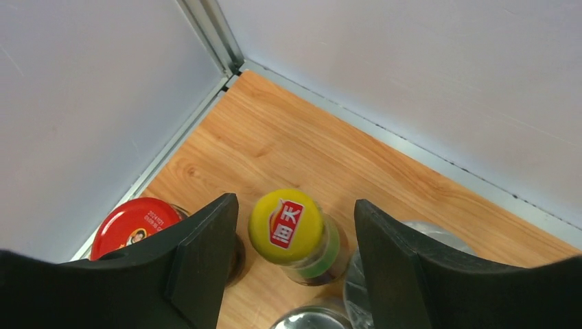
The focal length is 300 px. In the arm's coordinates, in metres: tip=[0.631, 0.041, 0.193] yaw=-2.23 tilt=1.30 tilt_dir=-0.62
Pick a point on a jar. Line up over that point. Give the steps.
Jar: at (298, 238)
Spot straight below the gripper: (294, 204)
Gap right in the picture ≈ 0.005 m
Gap up in the picture ≈ -0.021 m
Picture right, in the arm's axes = (cos(yaw), sin(yaw)) = (cos(-2.23), sin(-2.23)) = (-0.612, -0.790)
Picture up, in the arm's axes = (-sin(yaw), cos(yaw)) = (0.790, -0.612)
Move = gap right * picture right + gap up * picture up = 0.005 * (-0.612, -0.790) + (-0.021) * (0.790, -0.612) = (-0.020, 0.009) m
Target = tip + move = (0.631, 0.041) + (-0.020, 0.009) = (0.611, 0.050) m
Length of the move = sqrt((-0.020)^2 + 0.009^2) = 0.022 m
Already lined up (within 0.02 m)? 0.022 >= 0.02, so no
